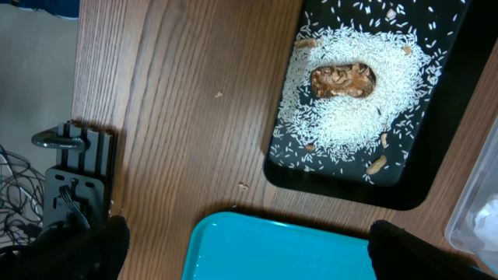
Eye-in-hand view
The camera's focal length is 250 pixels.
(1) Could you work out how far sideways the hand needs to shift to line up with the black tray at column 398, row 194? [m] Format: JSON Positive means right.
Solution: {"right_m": 0.182}
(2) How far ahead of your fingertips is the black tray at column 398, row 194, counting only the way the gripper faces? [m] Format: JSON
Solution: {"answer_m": 0.176}
